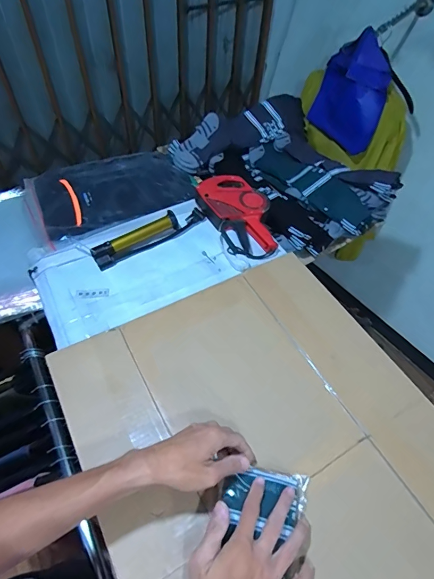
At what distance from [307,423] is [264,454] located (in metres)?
0.080

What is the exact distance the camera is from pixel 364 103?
4.055 ft

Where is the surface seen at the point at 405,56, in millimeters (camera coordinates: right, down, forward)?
(682, -841, 1370)

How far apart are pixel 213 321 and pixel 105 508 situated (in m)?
0.332

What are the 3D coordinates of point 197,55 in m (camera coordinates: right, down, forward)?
(-0.096, -1.124, 1.822)

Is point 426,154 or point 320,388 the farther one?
point 426,154

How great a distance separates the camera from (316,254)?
3.042ft

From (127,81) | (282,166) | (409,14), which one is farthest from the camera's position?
(127,81)

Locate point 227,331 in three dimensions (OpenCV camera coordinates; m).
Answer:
(0.018, 0.074, 0.666)

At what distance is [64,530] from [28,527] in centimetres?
4.2

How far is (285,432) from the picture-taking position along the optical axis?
56.3 cm

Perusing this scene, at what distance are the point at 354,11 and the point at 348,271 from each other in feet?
3.439

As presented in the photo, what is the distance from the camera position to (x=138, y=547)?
470 mm

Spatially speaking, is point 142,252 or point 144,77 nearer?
point 142,252

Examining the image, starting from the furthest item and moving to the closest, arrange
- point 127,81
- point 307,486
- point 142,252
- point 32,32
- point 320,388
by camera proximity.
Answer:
1. point 127,81
2. point 32,32
3. point 142,252
4. point 320,388
5. point 307,486

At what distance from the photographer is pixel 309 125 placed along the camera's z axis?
1.489 m

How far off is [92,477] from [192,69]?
76.00 inches

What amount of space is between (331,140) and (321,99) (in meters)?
0.160

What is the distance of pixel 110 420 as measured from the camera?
564mm

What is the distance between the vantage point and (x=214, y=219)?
0.832 m

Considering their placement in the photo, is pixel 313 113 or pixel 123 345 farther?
pixel 313 113

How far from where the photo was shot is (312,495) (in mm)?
519

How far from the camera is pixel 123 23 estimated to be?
1.568 m
